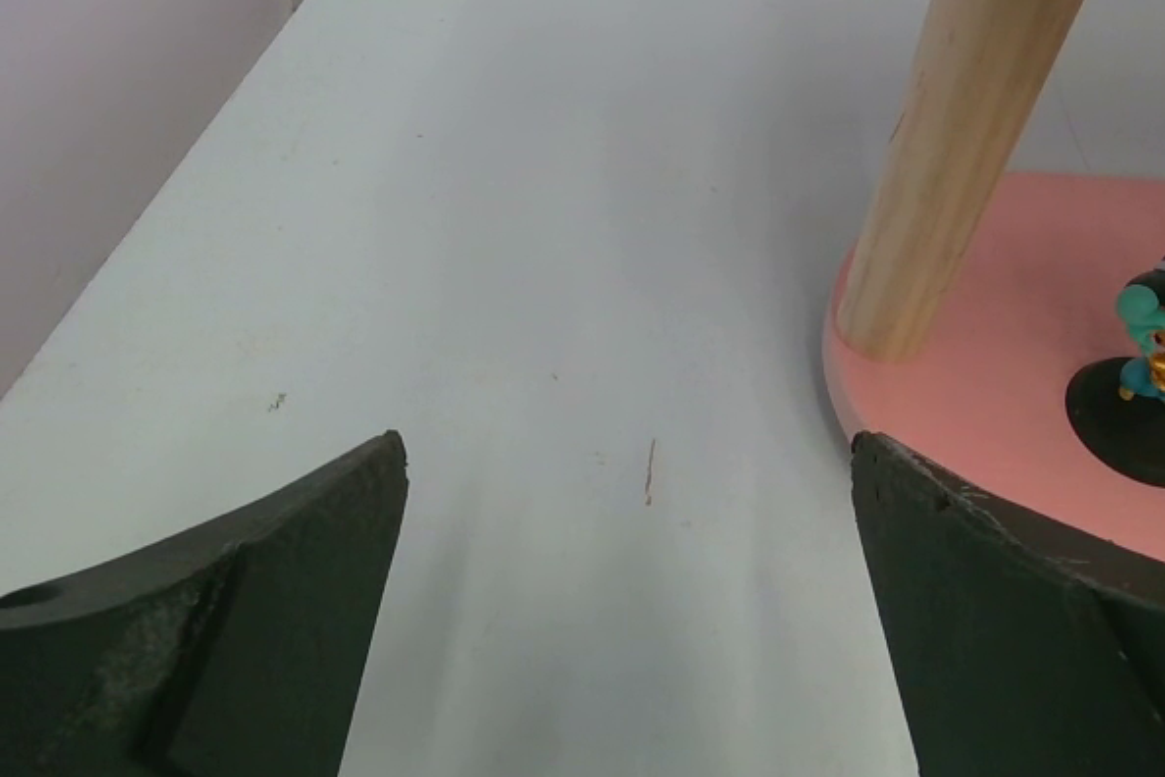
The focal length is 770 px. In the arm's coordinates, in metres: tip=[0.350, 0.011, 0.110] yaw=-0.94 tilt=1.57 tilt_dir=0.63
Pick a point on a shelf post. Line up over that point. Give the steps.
Shelf post: pixel (971, 104)
Spot straight below the gripper: (637, 636)
Offset right in the picture ≈ 0.080 m
Offset up in the picture ≈ 0.075 m
Picture right, in the arm's axes = (cos(yaw), sin(yaw)) = (cos(-0.94), sin(-0.94)) = (0.590, -0.808)
Picture up, in the arm's axes = (-sin(yaw), cos(yaw)) = (0.808, 0.590)
Move = offset right × picture right + offset up × picture up = 0.080 × (0.590, -0.808) + 0.075 × (0.808, 0.590) = (0.108, -0.020) m
Target = tip + move = (0.350, 0.011) + (0.108, -0.020) = (0.458, -0.009) m
Distance to move = √(0.108² + (-0.020)²) = 0.110 m
Lined up to begin with (within 0.02 m)? 0.110 ≥ 0.02, so no
